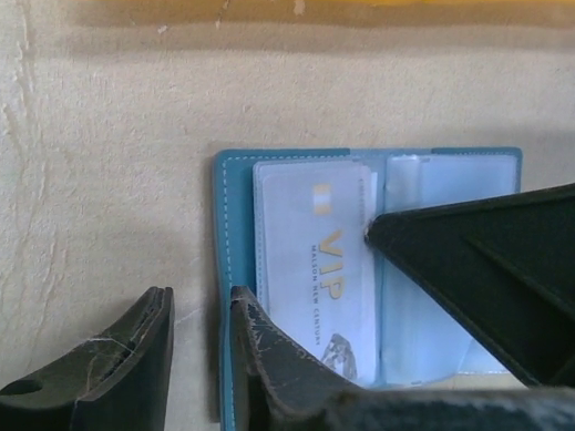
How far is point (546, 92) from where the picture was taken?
0.252 m

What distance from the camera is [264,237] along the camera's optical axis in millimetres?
167

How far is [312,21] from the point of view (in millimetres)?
179

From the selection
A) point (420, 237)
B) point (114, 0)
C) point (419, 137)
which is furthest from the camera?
point (419, 137)

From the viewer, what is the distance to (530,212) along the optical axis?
159mm

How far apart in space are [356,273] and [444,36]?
10.9 cm

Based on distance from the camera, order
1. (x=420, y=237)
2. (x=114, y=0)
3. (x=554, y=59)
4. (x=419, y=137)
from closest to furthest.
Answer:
(x=114, y=0), (x=420, y=237), (x=419, y=137), (x=554, y=59)

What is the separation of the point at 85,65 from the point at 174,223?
5.7 centimetres

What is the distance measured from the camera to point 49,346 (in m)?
0.140

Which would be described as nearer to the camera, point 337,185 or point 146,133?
point 146,133

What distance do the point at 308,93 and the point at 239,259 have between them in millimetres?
68

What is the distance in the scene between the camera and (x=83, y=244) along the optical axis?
0.469 ft

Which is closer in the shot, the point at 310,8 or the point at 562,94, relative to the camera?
the point at 310,8

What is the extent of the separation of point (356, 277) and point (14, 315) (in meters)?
0.123

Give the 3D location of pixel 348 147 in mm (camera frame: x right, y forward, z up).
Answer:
(23, 192, 27)

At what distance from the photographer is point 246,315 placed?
0.113m

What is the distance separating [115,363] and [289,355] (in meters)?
0.032

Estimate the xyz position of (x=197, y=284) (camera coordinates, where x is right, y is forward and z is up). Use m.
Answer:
(-0.032, 0.165, -0.024)

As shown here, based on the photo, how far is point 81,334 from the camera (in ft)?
0.476

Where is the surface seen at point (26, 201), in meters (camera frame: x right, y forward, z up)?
(-0.078, 0.133, 0.004)

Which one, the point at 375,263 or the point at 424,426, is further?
the point at 375,263

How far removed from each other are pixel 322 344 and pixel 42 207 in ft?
0.369

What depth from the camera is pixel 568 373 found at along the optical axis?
0.142 metres
